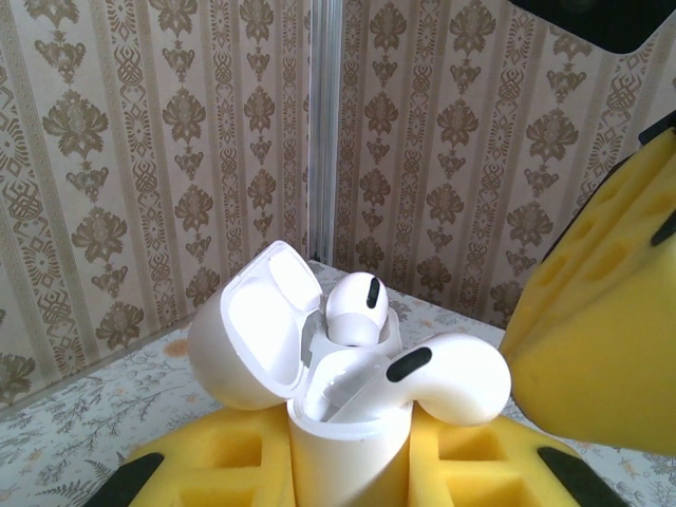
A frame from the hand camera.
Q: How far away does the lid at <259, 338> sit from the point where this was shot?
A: approximately 0.074 meters
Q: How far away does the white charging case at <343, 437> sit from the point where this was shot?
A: approximately 0.066 meters
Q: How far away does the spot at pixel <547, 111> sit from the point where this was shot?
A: approximately 0.574 meters
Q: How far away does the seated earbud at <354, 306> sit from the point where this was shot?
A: approximately 0.095 meters
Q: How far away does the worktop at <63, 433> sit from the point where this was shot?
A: approximately 0.432 meters
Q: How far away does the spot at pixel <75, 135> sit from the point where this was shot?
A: approximately 0.466 meters
